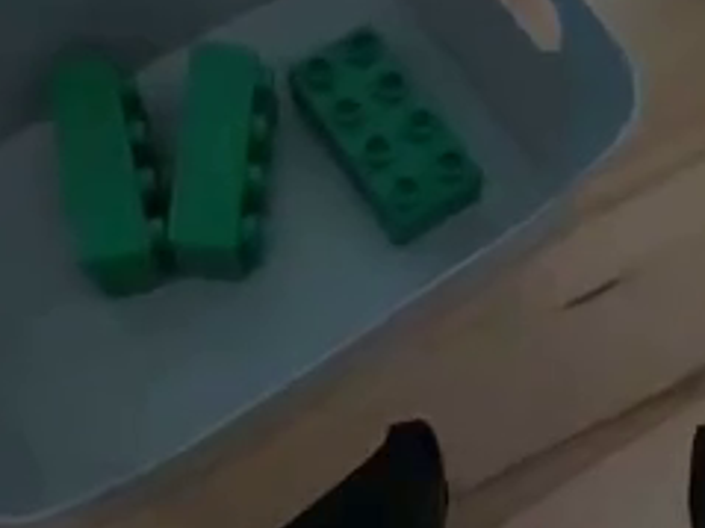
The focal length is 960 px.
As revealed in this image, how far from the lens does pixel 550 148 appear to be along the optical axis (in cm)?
30.1

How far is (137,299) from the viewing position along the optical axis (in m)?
0.306

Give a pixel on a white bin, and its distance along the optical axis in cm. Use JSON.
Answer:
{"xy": [514, 54], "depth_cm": 29.0}

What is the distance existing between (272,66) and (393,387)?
117mm

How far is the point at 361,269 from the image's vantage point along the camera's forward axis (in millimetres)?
308

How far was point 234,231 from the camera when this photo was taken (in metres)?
0.279

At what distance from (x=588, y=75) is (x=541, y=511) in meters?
0.130

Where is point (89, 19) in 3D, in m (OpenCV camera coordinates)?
(-0.076, -0.072, 0.300)

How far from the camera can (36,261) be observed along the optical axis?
1.023ft

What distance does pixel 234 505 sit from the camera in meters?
0.287

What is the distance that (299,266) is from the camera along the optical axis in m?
0.309

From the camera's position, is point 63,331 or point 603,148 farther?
point 63,331

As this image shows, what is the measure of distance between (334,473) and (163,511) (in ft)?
0.167

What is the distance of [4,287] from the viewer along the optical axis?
1.013ft

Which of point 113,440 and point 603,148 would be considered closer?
point 603,148

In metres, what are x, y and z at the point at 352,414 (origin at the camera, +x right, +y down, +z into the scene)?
(0.001, 0.046, 0.295)

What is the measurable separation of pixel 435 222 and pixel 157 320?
91mm

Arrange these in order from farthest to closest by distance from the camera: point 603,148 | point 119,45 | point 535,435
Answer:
point 119,45, point 535,435, point 603,148
